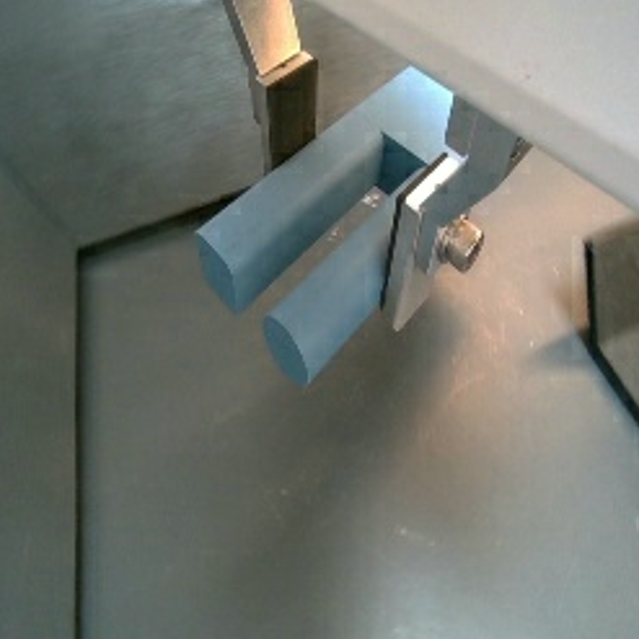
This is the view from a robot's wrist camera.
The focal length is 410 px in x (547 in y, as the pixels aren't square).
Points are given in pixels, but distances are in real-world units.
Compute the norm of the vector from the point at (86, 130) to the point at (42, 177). Approximately 3.2 centimetres.
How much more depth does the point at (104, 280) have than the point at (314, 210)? Approximately 8.9 centimetres.
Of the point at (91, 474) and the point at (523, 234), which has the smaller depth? The point at (91, 474).
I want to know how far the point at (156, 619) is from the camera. Approximately 15.9 centimetres.
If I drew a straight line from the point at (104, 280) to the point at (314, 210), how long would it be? Approximately 15.4 centimetres.
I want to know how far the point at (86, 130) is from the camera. Approximately 23.4 centimetres.
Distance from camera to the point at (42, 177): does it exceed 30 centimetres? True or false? False.
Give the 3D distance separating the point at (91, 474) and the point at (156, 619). Approximately 6.1 centimetres.
